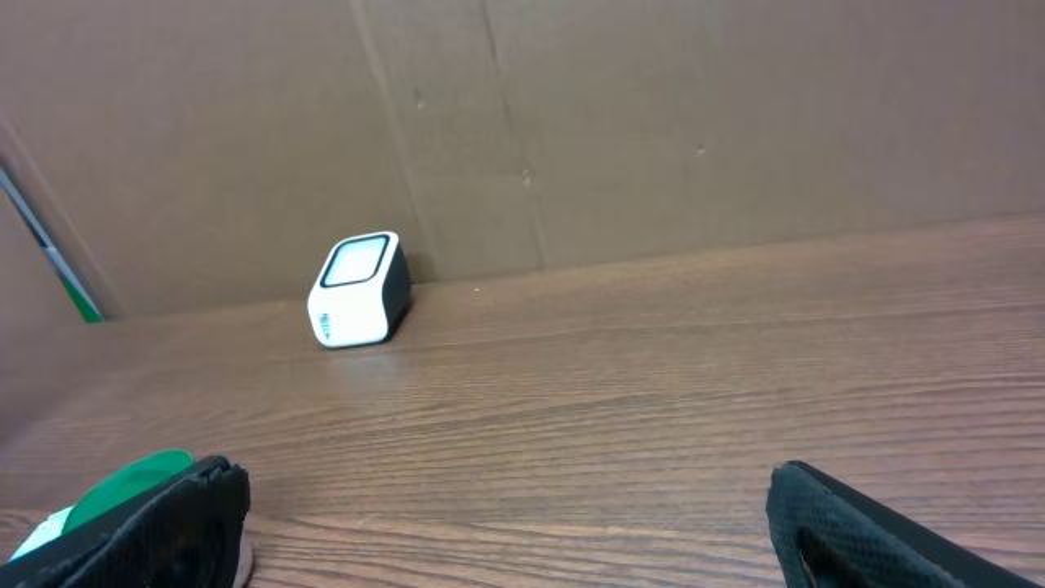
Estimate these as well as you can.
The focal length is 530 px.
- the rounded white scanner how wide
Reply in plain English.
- Around 11.8 centimeters across.
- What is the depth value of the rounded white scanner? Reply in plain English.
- 56.5 centimeters, roughly.
